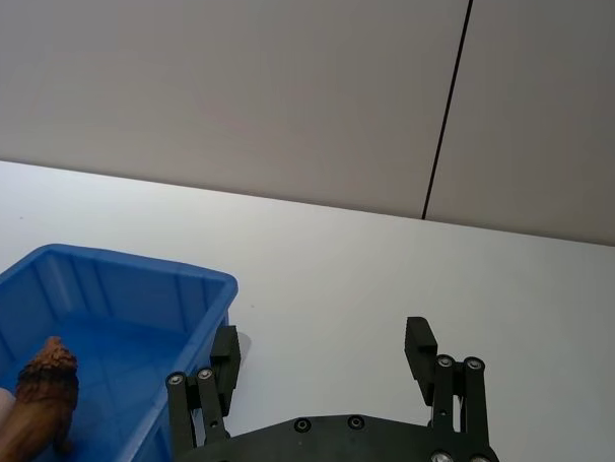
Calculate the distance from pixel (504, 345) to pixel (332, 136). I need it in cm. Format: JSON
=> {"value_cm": 31.0}
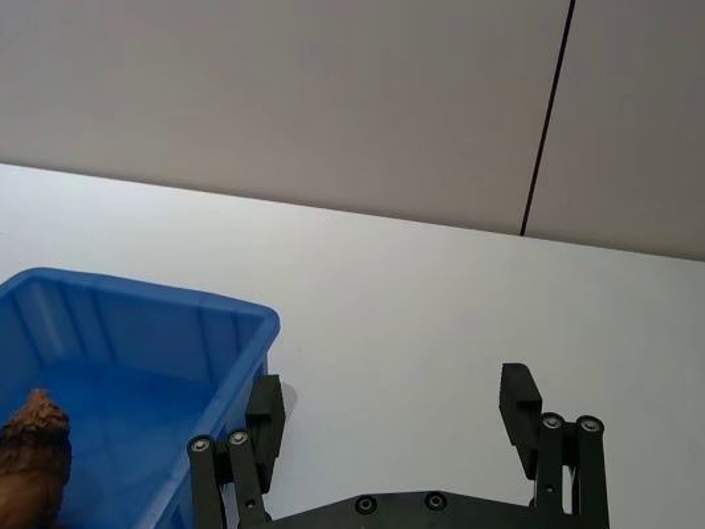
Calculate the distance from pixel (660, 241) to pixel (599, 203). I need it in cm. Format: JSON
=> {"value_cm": 7.7}
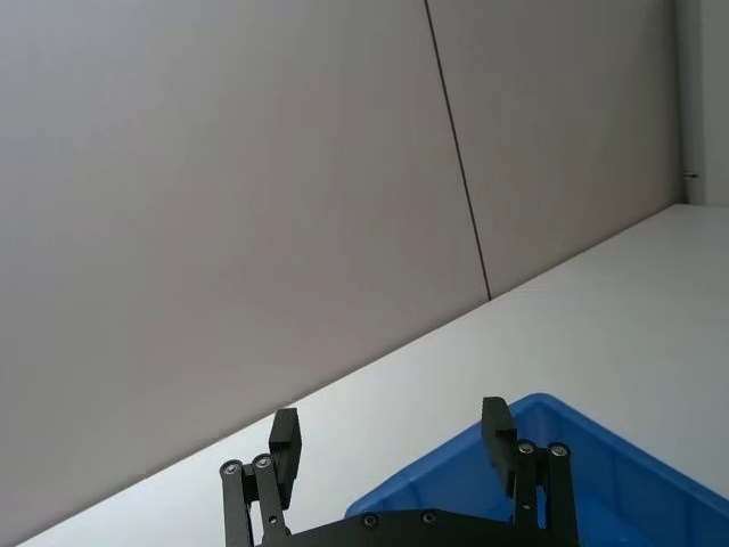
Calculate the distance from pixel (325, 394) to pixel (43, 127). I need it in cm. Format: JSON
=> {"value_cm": 38.5}
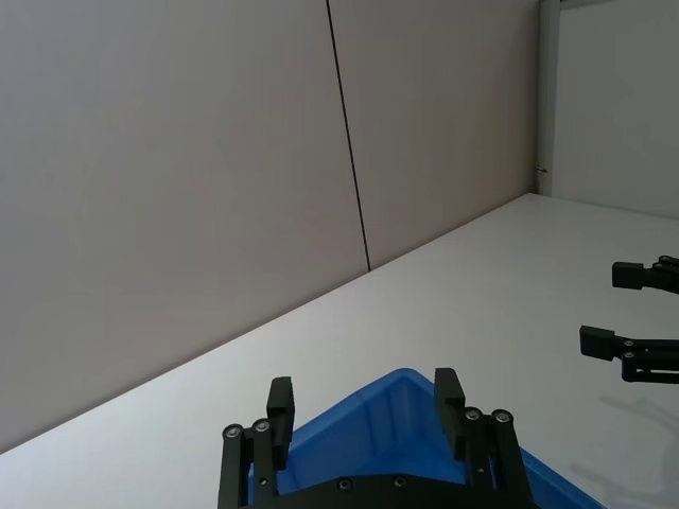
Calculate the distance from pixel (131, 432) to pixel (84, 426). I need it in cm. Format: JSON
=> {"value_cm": 5.8}
